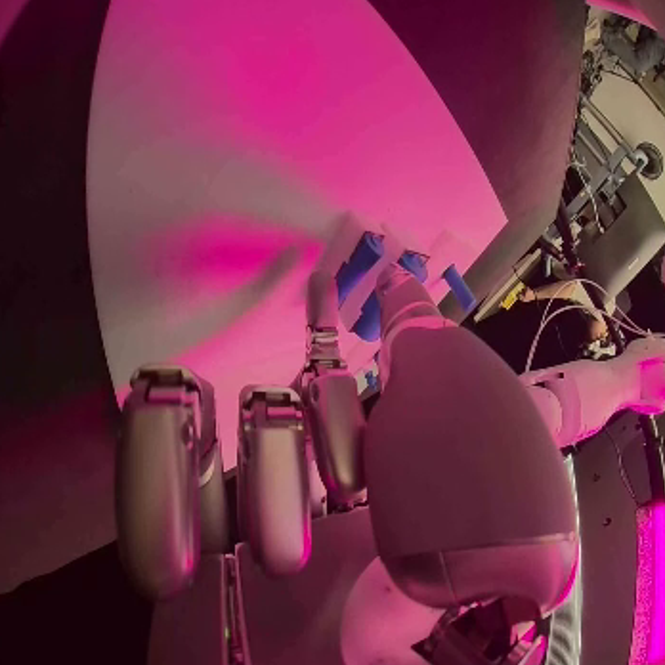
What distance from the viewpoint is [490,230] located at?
27.1 centimetres

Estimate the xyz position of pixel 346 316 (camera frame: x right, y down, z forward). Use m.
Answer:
(0.010, -0.009, 0.175)

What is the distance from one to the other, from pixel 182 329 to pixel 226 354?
3.8 centimetres

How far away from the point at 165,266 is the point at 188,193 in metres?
0.026

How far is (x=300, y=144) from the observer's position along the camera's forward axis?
0.088 m

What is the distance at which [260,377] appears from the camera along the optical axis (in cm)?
19.9

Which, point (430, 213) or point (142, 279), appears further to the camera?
point (430, 213)

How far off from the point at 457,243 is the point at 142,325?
0.251m

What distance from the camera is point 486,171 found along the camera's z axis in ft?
0.556

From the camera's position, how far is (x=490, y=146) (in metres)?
0.148

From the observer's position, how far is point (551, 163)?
0.751ft

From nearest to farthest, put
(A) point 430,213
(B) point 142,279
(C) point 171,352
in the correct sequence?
(B) point 142,279 < (C) point 171,352 < (A) point 430,213

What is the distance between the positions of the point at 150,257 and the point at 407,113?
0.116 m

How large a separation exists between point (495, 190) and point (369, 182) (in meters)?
0.167

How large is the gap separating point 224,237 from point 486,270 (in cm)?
45.7

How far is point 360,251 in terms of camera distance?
12.6 centimetres

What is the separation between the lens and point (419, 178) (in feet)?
0.450

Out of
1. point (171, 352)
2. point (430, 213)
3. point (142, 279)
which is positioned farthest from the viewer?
point (430, 213)

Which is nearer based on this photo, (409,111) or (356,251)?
(409,111)

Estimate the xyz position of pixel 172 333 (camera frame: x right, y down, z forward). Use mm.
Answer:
(-77, -1, 112)

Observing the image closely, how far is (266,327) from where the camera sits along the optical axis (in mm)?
158

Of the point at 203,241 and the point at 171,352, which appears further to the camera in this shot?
the point at 171,352

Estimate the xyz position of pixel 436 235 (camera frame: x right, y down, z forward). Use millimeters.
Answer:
(87, -68, 203)
